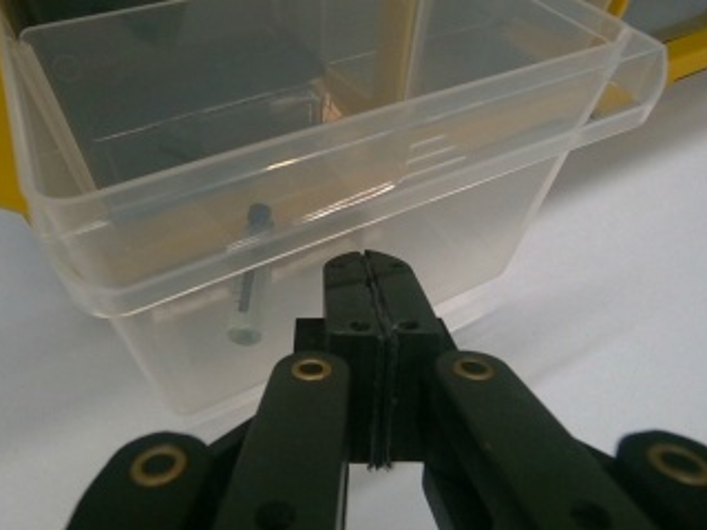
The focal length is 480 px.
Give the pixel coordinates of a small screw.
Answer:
(250, 290)

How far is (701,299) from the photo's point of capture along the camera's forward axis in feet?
0.64

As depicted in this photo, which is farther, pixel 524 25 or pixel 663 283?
pixel 663 283

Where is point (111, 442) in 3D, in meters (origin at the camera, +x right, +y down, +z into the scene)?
(-0.075, 0.056, 0.143)

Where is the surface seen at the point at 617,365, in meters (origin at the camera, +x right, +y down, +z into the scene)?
(0.091, 0.035, 0.174)

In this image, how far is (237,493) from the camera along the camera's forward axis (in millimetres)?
52

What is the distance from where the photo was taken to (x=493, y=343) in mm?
176

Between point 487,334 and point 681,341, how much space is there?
0.231 feet

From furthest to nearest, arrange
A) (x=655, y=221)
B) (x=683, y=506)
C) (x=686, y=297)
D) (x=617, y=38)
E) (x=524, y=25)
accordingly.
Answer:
(x=655, y=221), (x=686, y=297), (x=524, y=25), (x=617, y=38), (x=683, y=506)

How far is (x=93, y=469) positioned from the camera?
137mm

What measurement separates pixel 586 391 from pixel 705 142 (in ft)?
0.58

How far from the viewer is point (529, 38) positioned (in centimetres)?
12.6

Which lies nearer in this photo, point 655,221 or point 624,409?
point 624,409

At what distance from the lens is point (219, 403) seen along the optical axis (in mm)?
147

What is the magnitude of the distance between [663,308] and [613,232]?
0.04 metres

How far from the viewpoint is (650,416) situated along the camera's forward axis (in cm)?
16.3

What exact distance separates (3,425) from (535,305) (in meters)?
0.19

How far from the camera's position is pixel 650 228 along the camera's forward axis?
0.719 feet
